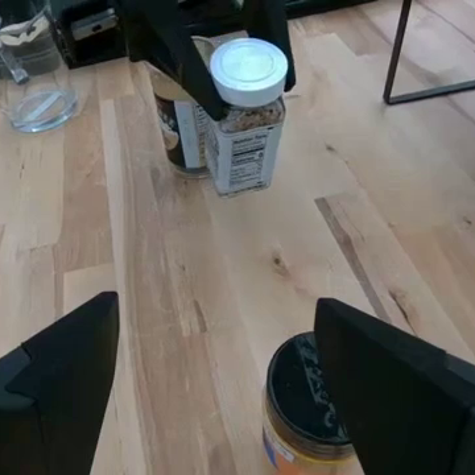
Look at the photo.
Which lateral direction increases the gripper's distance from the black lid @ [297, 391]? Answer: Left
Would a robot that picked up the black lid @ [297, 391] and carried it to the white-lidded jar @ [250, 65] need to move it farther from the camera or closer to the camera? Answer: Farther
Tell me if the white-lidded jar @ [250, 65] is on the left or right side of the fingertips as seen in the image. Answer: Right
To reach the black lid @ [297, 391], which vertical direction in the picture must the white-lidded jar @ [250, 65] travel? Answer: Down
